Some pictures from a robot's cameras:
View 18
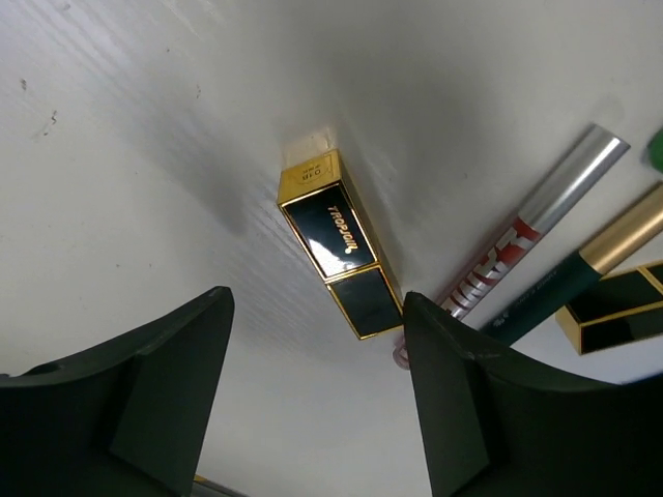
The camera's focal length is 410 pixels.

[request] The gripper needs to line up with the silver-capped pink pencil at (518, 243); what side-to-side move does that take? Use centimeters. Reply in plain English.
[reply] About 7.7 cm right, I think.
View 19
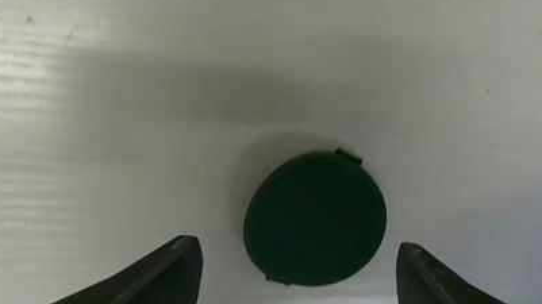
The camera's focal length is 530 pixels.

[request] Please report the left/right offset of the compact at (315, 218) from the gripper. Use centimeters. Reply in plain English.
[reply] Looks like 0.6 cm right.
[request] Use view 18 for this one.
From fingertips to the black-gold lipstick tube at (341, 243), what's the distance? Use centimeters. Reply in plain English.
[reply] About 2.4 cm from the black-gold lipstick tube at (341, 243).
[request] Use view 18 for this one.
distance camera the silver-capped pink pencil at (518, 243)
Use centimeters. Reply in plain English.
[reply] Around 15.3 cm.
